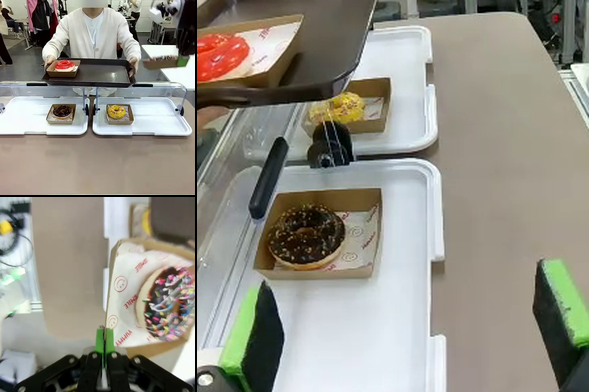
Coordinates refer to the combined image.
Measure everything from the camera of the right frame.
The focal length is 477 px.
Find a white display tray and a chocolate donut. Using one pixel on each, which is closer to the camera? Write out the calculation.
White display tray: at (350, 347), depth ≈ 45.2 cm
Chocolate donut: at (305, 233), depth ≈ 56.0 cm
Compare the depths: 45.2 < 56.0
Answer: white display tray
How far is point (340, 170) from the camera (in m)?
0.660
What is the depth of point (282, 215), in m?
0.601
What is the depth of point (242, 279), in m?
0.540
